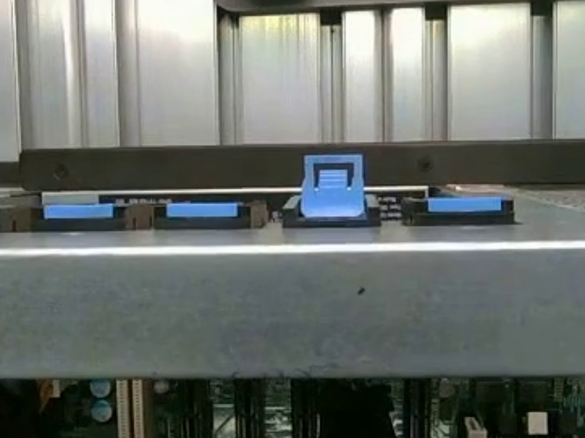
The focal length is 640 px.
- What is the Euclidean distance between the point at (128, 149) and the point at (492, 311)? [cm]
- It's about 18.7 centimeters.
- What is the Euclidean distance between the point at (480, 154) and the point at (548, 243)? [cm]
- Around 15.6 centimeters.
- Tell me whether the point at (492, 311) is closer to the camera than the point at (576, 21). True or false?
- True.
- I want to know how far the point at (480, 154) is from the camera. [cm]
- It's 22.6 centimeters away.
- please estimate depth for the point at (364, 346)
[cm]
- Its depth is about 7.9 centimeters.
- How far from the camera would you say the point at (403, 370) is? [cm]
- Roughly 7.9 centimeters.
